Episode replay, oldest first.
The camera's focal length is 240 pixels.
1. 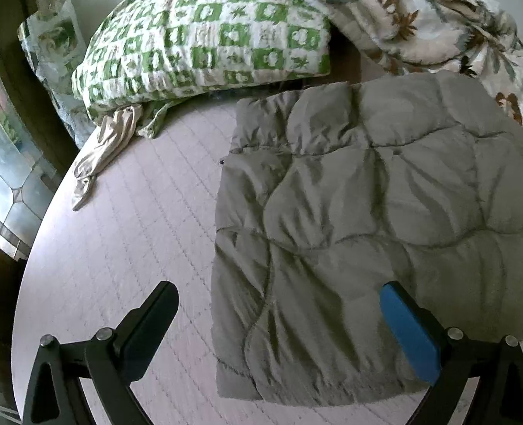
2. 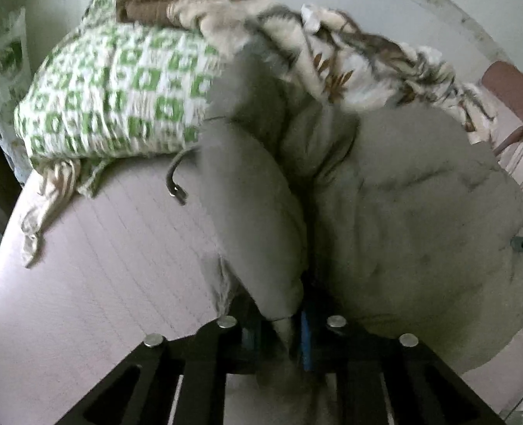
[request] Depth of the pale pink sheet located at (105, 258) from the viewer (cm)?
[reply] 31.2 cm or so.
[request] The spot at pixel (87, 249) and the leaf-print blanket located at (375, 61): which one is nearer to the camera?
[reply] The spot at pixel (87, 249) is closest.
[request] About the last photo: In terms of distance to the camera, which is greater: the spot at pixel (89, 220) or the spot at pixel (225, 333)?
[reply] Looks like the spot at pixel (89, 220).
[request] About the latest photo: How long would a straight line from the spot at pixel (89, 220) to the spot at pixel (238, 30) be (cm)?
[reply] Roughly 40.0 cm in a straight line.
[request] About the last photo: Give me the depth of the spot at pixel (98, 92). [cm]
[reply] About 27.1 cm from the camera.
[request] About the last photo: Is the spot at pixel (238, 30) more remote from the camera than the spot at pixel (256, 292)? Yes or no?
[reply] Yes.
